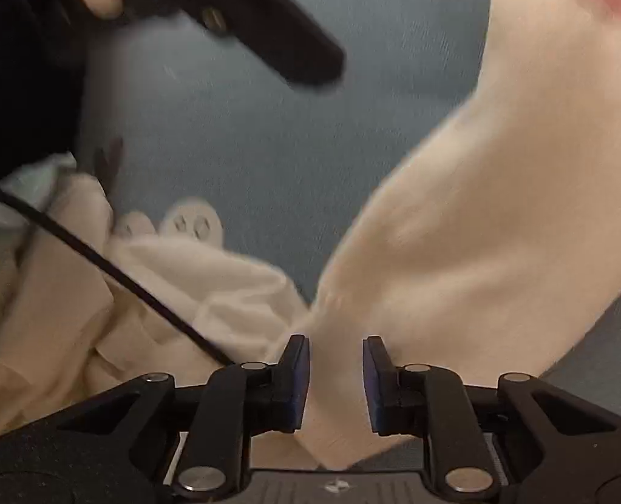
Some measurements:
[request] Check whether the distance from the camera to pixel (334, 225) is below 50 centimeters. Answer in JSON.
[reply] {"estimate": true}
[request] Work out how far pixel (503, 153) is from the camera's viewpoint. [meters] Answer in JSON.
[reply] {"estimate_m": 0.159}
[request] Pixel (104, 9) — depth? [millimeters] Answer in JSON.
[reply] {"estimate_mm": 87}
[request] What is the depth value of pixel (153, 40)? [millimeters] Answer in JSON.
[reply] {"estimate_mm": 263}
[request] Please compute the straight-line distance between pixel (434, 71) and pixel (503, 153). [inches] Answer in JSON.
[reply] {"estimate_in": 2.4}
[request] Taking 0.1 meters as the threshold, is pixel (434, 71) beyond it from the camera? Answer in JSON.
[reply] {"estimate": true}
